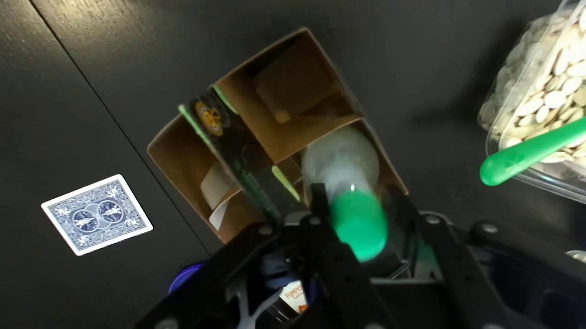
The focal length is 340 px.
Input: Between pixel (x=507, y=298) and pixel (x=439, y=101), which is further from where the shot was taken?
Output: Pixel (x=439, y=101)
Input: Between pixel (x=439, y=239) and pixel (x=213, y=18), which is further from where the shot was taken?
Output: Pixel (x=213, y=18)
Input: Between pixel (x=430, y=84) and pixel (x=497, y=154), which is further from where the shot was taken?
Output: Pixel (x=430, y=84)
